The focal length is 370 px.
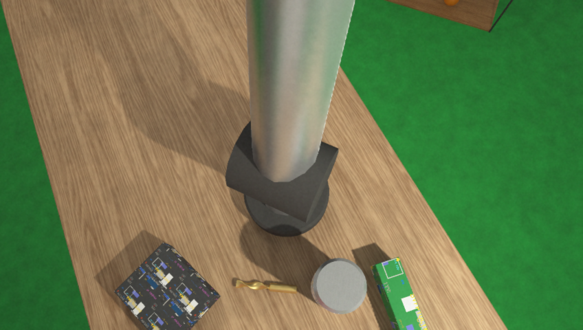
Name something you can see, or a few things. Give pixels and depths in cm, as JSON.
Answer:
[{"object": "box", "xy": [167, 291], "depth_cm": 52.6}, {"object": "can", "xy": [339, 286], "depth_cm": 44.7}]

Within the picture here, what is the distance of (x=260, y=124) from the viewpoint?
1.154 ft

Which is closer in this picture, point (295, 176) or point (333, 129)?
point (295, 176)

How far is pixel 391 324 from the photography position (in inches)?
21.27

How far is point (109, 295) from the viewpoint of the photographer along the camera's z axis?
566mm

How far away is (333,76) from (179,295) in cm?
39.3

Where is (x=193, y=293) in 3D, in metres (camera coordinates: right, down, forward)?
(-0.141, 0.184, 0.525)

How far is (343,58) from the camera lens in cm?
168.3

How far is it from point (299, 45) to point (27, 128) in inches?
70.02

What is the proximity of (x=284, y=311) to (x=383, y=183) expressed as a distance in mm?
260

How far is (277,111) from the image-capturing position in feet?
1.05

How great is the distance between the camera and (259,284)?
55.7cm

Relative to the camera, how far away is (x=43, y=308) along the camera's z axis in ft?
4.42

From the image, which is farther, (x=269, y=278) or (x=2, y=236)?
(x=2, y=236)

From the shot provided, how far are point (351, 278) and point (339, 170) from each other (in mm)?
219

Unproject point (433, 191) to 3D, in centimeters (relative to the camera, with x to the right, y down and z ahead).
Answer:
(56.7, 10.6, 146.2)

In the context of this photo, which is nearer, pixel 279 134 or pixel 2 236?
pixel 279 134

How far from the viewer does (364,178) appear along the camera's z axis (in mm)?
620
